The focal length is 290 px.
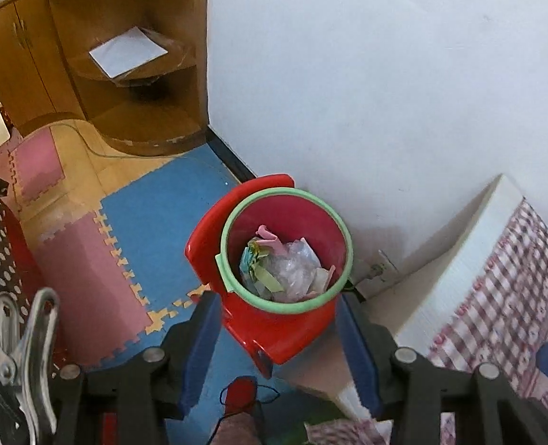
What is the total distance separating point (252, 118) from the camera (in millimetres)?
842

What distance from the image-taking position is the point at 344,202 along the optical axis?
2.408ft

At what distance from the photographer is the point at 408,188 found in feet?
1.76

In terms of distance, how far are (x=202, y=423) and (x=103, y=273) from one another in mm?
614

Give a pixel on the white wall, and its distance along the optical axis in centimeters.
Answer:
(408, 65), 38.4 centimeters

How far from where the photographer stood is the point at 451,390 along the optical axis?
0.203 feet

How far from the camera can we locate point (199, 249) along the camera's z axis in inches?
21.75

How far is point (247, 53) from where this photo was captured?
0.67 m

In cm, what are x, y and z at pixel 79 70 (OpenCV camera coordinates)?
(-72.6, -56.2, 81.0)

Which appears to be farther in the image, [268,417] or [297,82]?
[268,417]

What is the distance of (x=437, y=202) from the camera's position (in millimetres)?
494

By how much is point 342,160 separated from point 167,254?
684 mm

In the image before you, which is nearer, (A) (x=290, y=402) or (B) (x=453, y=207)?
(B) (x=453, y=207)

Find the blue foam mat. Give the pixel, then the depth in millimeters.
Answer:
(160, 217), 1053 millimeters

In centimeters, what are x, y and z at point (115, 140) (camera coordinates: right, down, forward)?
(-66.3, -34.2, 106.8)

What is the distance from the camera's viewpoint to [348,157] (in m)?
0.63

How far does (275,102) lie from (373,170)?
0.32 m

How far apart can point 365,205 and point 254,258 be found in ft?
0.95

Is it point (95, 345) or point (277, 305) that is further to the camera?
point (95, 345)
